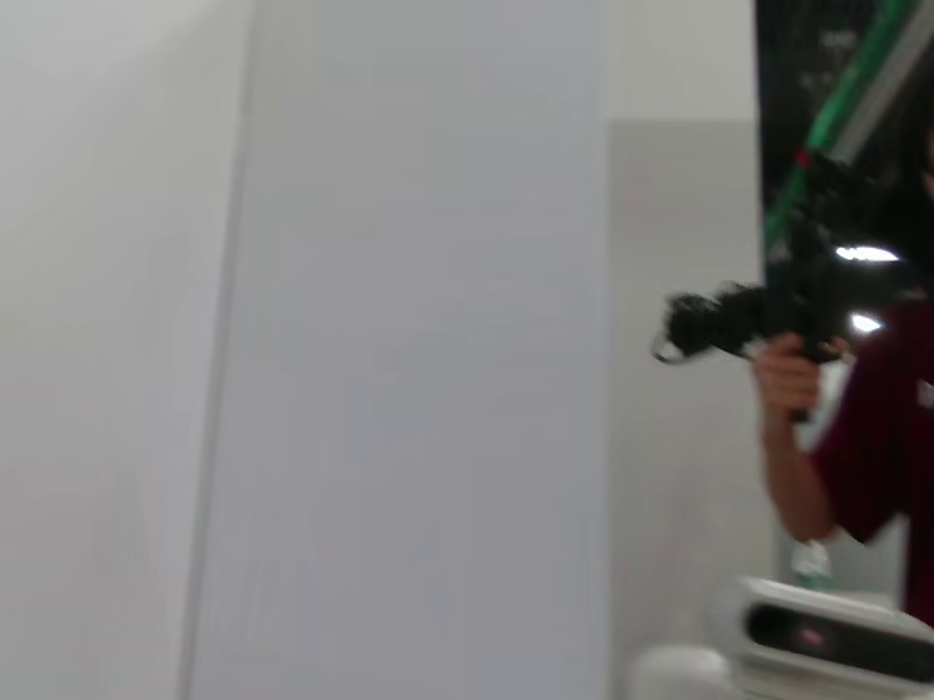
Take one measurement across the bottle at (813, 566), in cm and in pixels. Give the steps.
Physical size ≈ 8.8 cm
Edge pixels: (793, 566), (829, 566)
Apparent size = 829 - 793 = 36 px
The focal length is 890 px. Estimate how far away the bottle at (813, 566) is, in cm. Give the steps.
Depth = focal length · physical size / apparent size = 890 · 8.8 / 36 = 217.6 cm
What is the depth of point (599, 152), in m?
0.950
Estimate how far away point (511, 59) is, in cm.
96.4
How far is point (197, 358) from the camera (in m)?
0.875
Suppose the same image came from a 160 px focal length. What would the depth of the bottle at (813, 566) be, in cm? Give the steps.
Depth = focal length · physical size / apparent size = 160 · 8.8 / 36 = 39.1 cm
